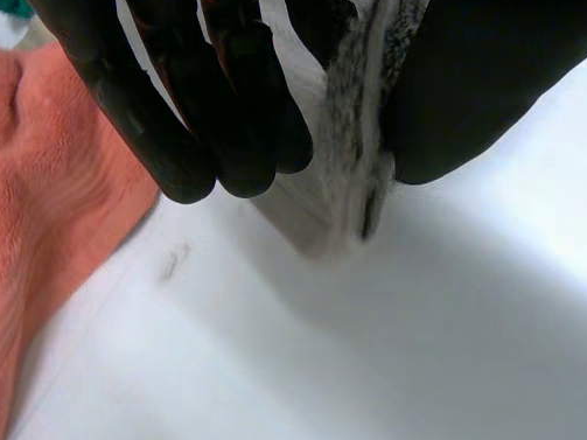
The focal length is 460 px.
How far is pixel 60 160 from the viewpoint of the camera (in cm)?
26.4

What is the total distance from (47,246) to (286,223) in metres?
0.148

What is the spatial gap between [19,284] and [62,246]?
0.031 metres

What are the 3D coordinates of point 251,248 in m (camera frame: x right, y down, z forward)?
(-0.023, 0.015, 0.249)

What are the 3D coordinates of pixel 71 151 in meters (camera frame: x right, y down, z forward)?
(-0.130, -0.041, 0.267)

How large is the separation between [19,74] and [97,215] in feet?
0.369

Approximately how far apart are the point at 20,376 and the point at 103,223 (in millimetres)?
104

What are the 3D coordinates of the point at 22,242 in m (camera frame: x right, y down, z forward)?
(-0.153, 0.012, 0.257)

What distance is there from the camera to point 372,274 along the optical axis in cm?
22.6

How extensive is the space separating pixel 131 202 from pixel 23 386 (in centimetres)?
12.5

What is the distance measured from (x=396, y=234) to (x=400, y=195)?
0.020 meters

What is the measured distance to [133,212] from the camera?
0.907ft

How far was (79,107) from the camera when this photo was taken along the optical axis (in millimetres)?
271

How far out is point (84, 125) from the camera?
0.891ft

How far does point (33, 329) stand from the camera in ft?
0.909

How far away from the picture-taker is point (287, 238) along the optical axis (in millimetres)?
244

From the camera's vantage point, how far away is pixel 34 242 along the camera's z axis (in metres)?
0.267

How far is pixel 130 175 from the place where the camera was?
0.913 feet
